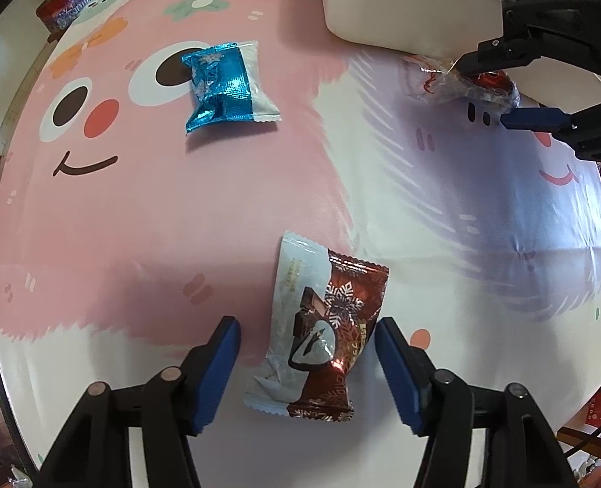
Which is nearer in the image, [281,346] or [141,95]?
[281,346]

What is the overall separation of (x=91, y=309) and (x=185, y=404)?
0.310 feet

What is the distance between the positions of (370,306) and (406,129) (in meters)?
0.102

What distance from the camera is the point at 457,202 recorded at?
5.19 inches

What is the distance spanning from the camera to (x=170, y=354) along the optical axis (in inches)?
4.41

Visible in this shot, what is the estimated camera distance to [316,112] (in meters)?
0.137

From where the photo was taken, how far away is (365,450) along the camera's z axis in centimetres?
10.6

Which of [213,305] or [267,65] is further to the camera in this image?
[267,65]

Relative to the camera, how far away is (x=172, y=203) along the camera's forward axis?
125 millimetres

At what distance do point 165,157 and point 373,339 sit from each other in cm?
14.3

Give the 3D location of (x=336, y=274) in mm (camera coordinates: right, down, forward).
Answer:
(15, 13, 115)

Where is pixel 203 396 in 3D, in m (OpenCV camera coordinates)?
(-0.031, 0.048, 0.072)

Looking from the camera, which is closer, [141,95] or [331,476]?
[331,476]

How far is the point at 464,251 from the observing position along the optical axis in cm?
12.7

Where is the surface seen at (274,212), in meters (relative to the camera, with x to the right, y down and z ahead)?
(-0.012, -0.015, 0.126)

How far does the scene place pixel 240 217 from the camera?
125mm

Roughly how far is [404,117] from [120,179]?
16.9cm

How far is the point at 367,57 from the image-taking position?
5.84 inches

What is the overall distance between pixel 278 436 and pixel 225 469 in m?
0.039

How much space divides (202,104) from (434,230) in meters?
0.135

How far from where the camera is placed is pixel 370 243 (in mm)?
125
